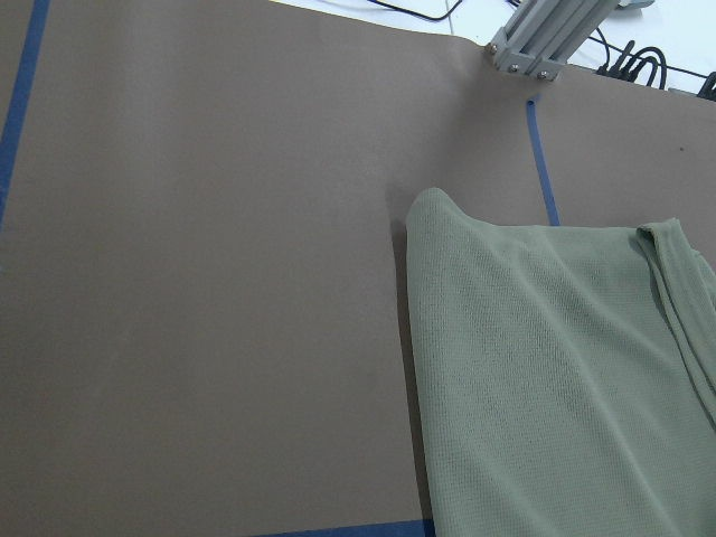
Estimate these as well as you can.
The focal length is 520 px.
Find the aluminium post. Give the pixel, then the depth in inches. (538, 39), 18.0 inches
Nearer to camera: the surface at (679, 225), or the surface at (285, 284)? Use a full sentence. From the camera's viewpoint, the closer of the surface at (679, 225) and the surface at (285, 284) is the surface at (285, 284).
